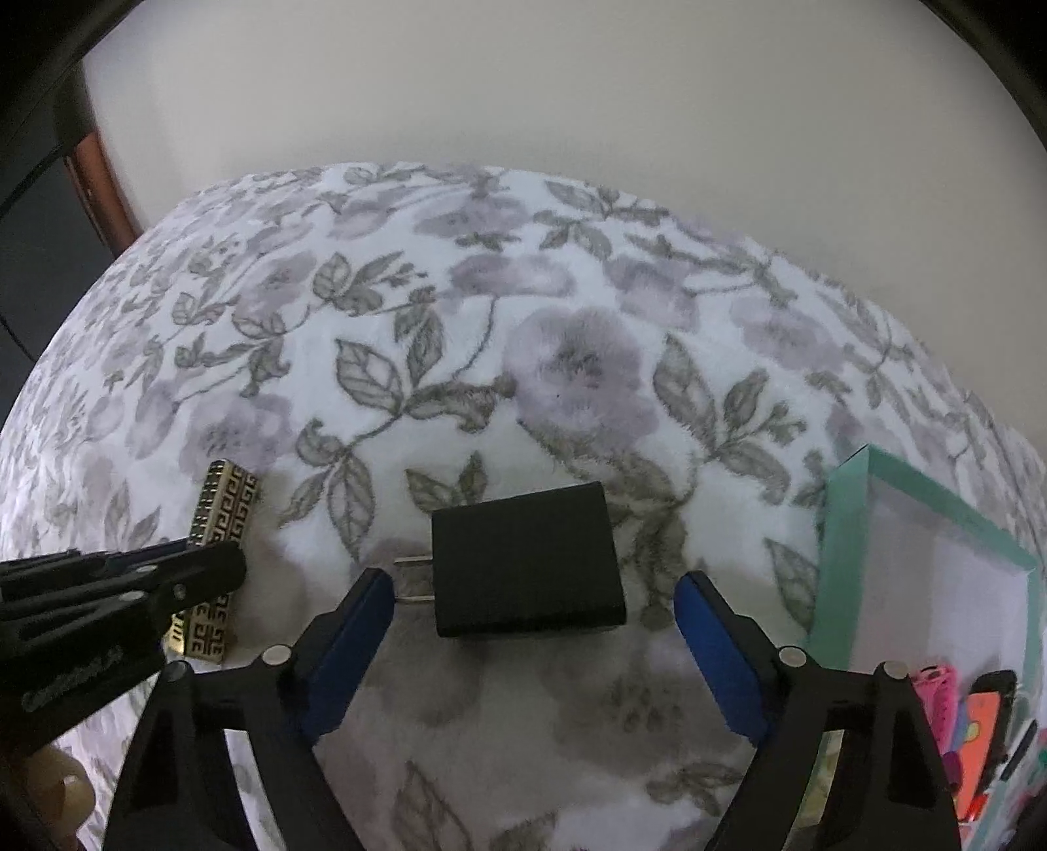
<question>How about the black plug adapter, does it exceed 0.8 inches across?</question>
<answer>Yes.</answer>
<question>depth of the black plug adapter</question>
<answer>That's 4.1 inches.</answer>
